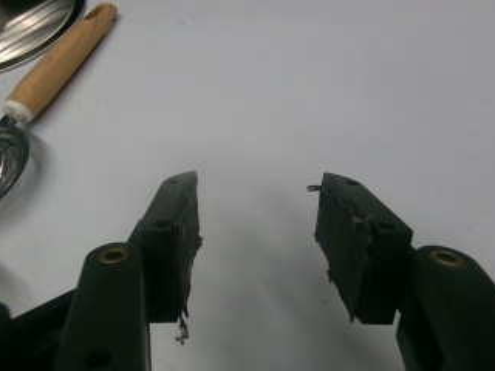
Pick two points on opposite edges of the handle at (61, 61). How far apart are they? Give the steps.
Real size ~ 2.0 cm
Opposite edges: (50, 51), (74, 72)
Size in pixels = sqrt((74 - 50)**2 + (72 - 51)**2) = 32 px
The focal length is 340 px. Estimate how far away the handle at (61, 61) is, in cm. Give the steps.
Distance = focal length * real size / size in pixels = 340 * 2.0 / 32 = 21.2 cm
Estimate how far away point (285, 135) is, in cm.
19.2
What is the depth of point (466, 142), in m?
0.177
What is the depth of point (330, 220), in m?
0.094
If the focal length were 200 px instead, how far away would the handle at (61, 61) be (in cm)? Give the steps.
Distance = focal length * real size / size in pixels = 200 * 2.0 / 32 = 12.5 cm
